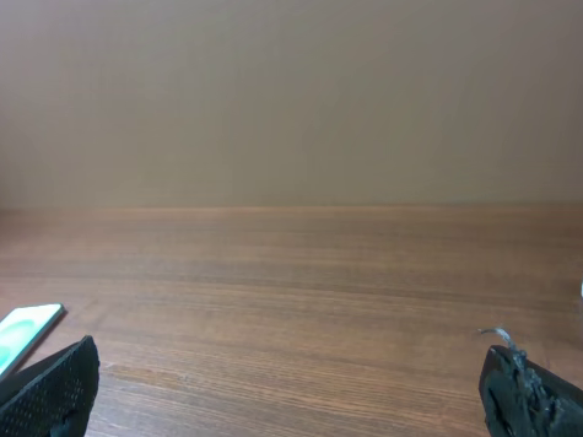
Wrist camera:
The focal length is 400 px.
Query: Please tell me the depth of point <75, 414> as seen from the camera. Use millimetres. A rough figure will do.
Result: 85 mm
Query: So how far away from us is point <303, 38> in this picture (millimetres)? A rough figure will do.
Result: 548 mm
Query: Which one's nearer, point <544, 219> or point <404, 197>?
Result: point <544, 219>
